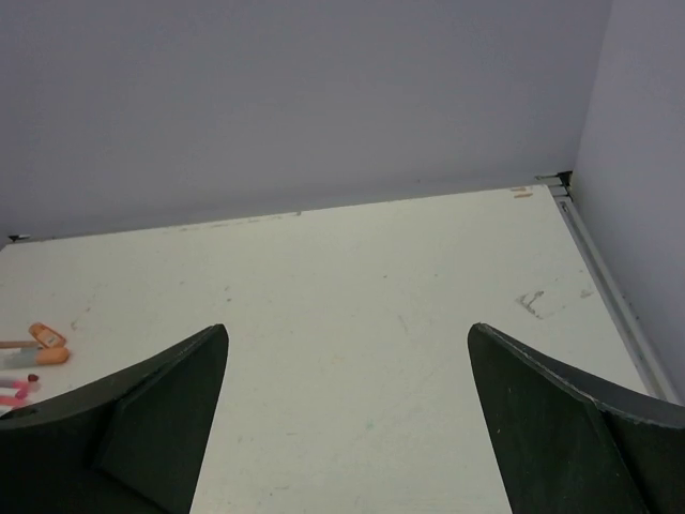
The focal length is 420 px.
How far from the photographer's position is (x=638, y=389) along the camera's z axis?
45.7cm

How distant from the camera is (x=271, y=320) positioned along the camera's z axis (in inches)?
24.30

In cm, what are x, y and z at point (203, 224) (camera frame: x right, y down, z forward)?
(-28.8, -7.7, 82.1)

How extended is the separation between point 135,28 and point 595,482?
75.7 centimetres

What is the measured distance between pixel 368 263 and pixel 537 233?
0.874 ft

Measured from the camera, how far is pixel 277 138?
2.410 ft

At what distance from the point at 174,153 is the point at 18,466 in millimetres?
792

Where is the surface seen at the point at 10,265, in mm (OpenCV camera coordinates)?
(-684, 3, 834)

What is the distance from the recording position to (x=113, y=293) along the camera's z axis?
717 millimetres

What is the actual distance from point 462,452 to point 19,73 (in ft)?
2.80

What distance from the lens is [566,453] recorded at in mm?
83

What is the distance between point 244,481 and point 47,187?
2.374 ft

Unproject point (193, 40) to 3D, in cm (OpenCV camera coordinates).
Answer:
(-23.6, -33.4, 62.3)

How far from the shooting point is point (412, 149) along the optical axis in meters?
0.74

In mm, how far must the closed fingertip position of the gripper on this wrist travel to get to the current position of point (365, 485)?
357

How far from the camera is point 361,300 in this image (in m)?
0.62

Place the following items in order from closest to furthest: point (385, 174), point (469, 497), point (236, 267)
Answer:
1. point (469, 497)
2. point (236, 267)
3. point (385, 174)

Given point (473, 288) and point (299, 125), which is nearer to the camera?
point (473, 288)

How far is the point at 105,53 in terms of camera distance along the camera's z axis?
640 mm

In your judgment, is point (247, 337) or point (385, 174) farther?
point (385, 174)

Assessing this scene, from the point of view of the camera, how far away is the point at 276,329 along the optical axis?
0.60 meters

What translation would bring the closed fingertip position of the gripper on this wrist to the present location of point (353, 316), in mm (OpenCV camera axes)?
(5, 57, 447)

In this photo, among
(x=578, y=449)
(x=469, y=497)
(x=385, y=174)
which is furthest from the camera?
(x=385, y=174)

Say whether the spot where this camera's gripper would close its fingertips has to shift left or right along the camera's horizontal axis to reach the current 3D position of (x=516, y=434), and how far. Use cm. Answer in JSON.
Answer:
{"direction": "right", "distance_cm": 4.4}

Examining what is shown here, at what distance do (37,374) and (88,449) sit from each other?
703 millimetres

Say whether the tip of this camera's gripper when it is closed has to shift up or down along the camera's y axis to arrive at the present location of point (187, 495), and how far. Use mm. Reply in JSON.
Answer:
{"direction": "down", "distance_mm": 44}

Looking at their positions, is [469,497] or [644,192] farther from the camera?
[644,192]
